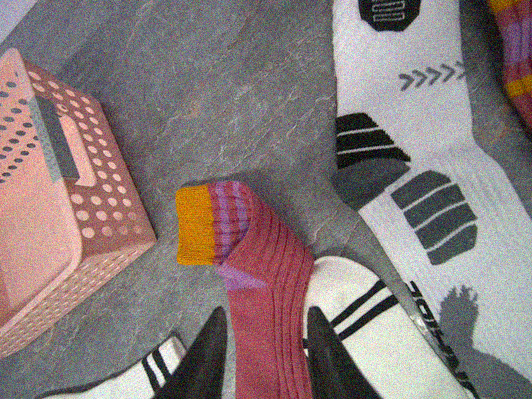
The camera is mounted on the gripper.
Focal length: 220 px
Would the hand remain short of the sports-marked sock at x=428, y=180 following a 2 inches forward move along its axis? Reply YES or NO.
YES
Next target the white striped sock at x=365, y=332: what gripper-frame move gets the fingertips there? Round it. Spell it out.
Right: three inches; down: three inches; forward: two inches
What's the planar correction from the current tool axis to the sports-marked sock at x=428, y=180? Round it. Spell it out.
Right: four inches; up: one inch
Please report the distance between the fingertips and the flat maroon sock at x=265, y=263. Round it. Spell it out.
Three inches
